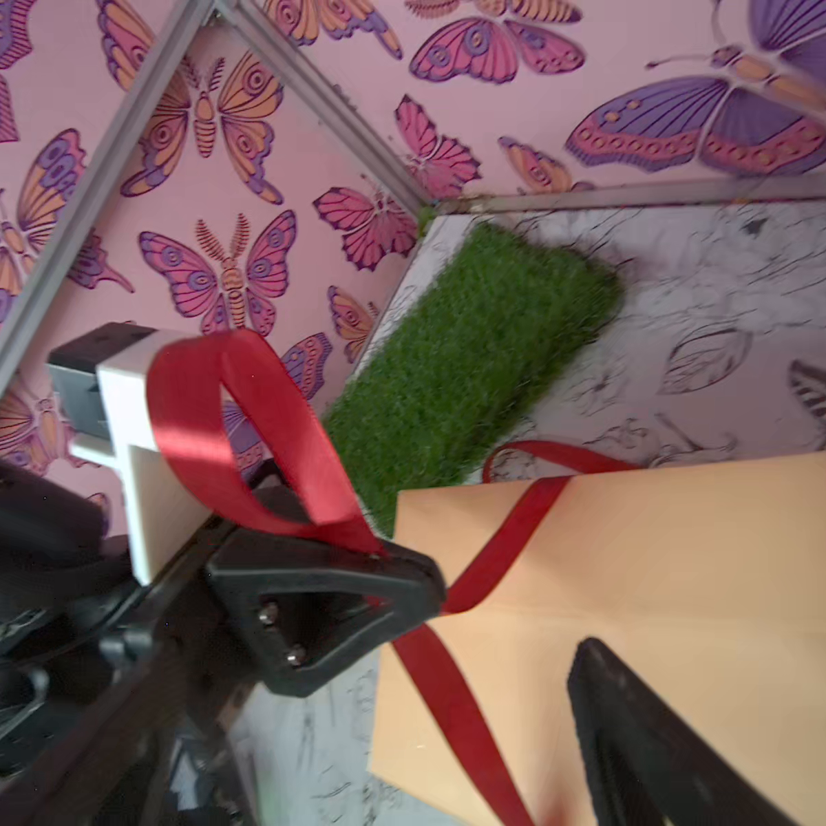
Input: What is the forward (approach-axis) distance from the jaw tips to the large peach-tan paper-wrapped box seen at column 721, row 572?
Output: Close to 0.080 m.
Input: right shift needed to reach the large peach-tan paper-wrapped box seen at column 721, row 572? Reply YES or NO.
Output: YES.
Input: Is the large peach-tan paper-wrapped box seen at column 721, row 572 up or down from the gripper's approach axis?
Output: Move down.
